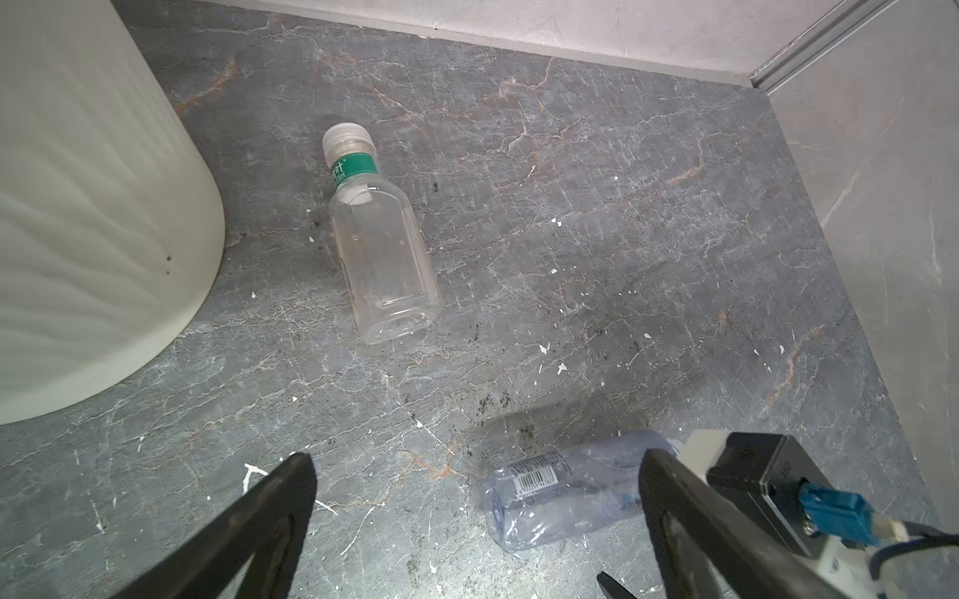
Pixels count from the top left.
- gripper pushed 20 cm where it points... still short of the barcode label at (536, 477)?
- nope
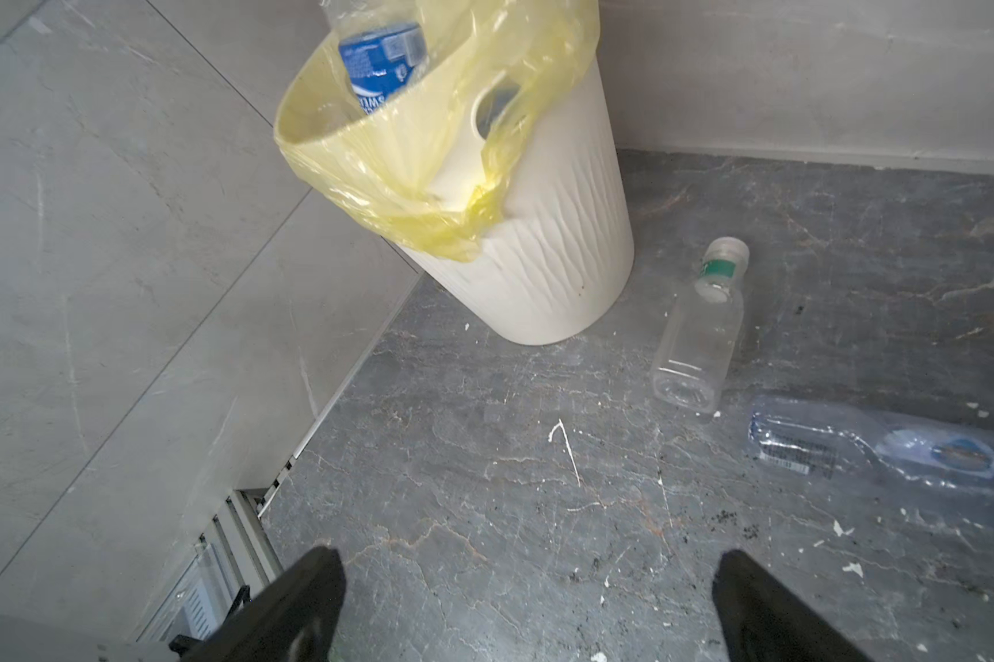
- gripper pushed 30 cm where it points... still short of the blue-tinted bottle at (908, 460)?
- nope
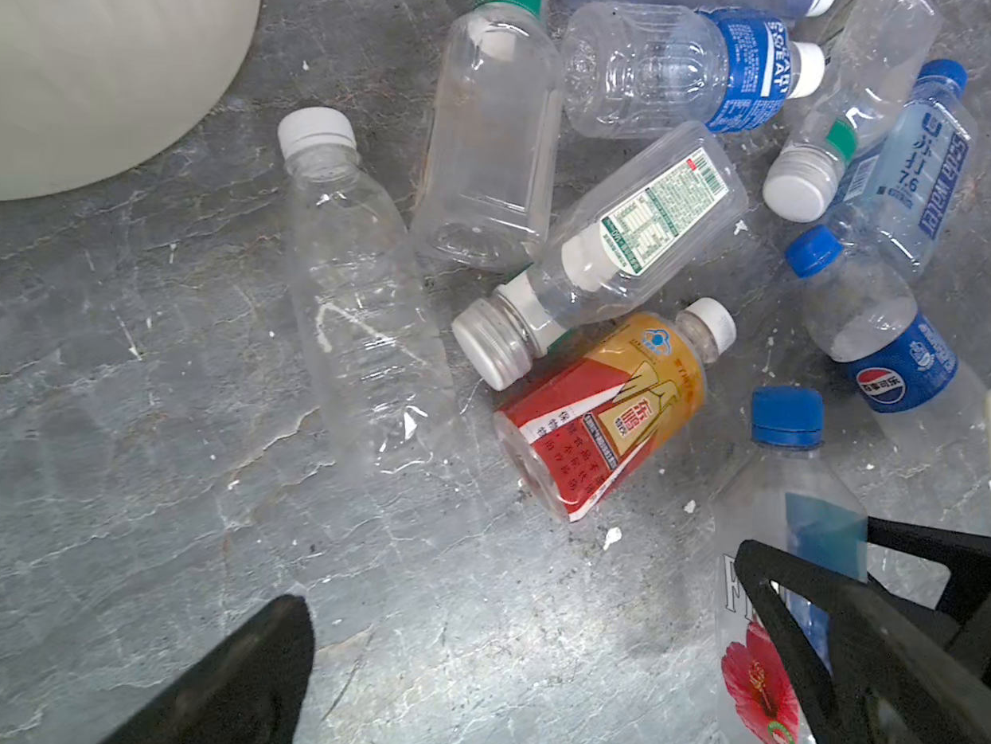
- gripper pushed 3 cm where it points... still short of the red flower label at (762, 679)?
- yep
